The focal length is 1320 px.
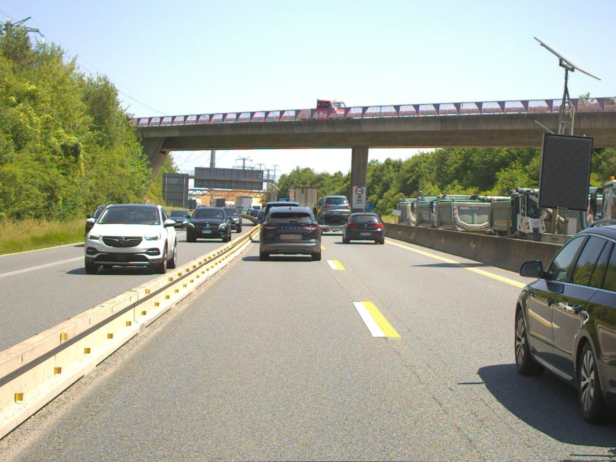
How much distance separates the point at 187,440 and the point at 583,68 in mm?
30740

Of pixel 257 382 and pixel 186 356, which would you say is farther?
pixel 186 356

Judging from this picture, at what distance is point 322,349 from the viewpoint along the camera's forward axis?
1459 cm

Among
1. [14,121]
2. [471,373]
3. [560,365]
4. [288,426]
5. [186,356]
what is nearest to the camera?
[288,426]

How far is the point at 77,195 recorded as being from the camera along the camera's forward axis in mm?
70931

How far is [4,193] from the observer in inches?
2290

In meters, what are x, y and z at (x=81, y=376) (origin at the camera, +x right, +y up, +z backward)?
(-1.89, -1.20, -11.04)

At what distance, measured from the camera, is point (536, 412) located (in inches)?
396

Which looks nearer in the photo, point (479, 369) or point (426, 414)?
point (426, 414)

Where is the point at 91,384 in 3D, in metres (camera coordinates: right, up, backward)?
(-1.84, -1.30, -11.26)

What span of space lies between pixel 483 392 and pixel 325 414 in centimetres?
181

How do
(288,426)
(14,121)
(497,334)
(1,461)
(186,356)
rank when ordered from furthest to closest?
(14,121) → (497,334) → (186,356) → (288,426) → (1,461)

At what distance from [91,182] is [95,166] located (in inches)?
36.6

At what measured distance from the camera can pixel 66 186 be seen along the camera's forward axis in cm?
6789

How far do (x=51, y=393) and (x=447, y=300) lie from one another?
1316cm

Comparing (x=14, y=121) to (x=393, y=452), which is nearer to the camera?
(x=393, y=452)

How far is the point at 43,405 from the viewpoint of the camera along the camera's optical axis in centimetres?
945

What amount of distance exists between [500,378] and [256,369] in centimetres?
231

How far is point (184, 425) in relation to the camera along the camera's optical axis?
9.24 meters

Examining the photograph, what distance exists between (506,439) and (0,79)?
64.1 meters

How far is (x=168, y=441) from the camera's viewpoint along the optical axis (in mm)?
8691

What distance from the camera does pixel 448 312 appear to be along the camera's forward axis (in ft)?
65.6

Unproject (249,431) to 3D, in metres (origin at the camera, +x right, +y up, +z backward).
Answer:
(-0.40, -1.37, -9.10)
